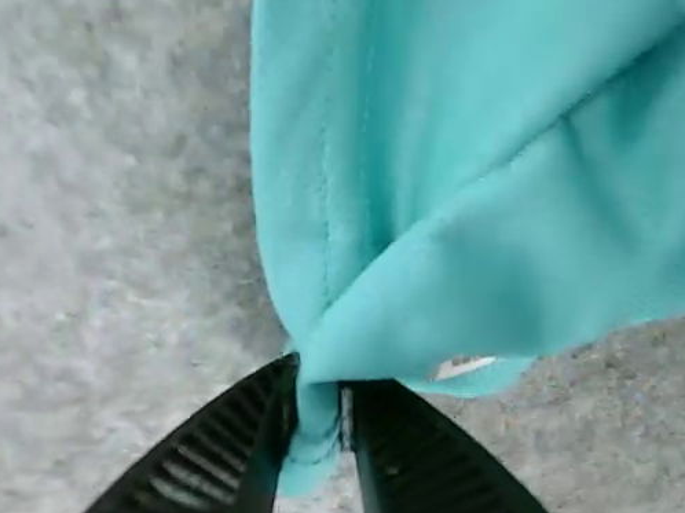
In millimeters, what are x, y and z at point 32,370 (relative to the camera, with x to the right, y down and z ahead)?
(-62, 23, 127)

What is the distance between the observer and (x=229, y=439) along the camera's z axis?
0.099 metres

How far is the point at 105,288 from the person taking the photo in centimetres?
11.9

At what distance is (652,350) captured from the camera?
5.16 inches

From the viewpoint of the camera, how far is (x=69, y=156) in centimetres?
10.8

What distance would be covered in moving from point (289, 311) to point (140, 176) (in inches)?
1.38

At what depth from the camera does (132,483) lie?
0.090 meters

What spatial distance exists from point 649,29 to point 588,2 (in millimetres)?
12

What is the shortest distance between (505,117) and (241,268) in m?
0.054

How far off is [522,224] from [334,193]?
33mm

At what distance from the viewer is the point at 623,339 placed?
0.425ft

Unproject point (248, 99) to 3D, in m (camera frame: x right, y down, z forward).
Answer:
(-0.016, -0.026, 0.104)

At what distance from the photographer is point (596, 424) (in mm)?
139

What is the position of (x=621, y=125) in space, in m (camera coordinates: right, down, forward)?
(0.047, -0.022, 0.106)

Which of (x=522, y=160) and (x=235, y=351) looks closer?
(x=522, y=160)

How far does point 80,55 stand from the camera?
101 millimetres

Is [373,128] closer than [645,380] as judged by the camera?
Yes

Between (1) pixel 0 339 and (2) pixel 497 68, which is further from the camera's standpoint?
(1) pixel 0 339

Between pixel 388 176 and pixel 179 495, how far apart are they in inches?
2.37

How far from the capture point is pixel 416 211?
111 millimetres
